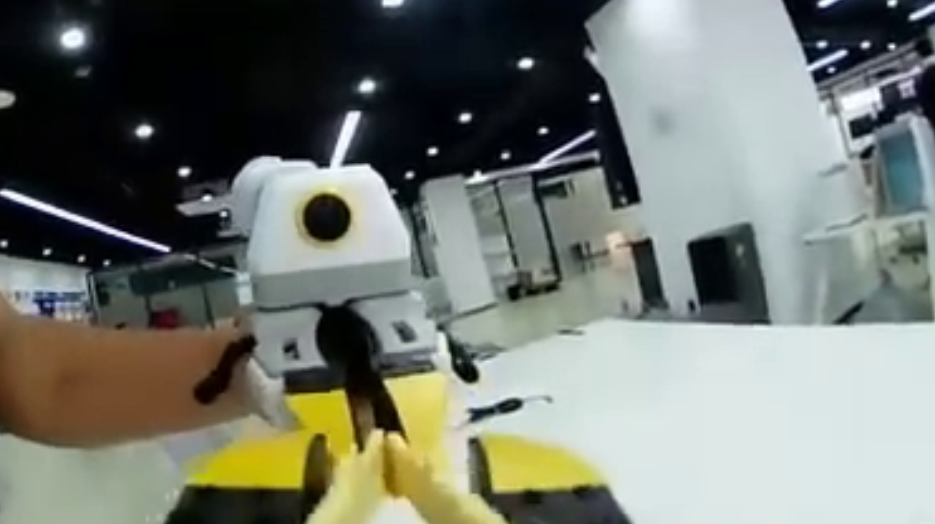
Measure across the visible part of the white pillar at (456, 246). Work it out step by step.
Actual size ≈ 150.8 cm
Edge pixels: (439, 179), (472, 310)
Size in the image = √((472 − 439)² + (310 − 179)²) = 135 px
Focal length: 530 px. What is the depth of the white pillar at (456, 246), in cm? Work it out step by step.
Distance from the camera = focal length × actual size ÷ size in the image = 530 × 150.8 ÷ 135 = 592.0 cm
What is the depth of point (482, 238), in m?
5.672
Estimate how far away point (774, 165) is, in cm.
245.8
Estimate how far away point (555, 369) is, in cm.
146.5
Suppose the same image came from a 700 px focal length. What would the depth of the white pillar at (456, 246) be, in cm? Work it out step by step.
Distance from the camera = focal length × actual size ÷ size in the image = 700 × 150.8 ÷ 135 = 781.9 cm
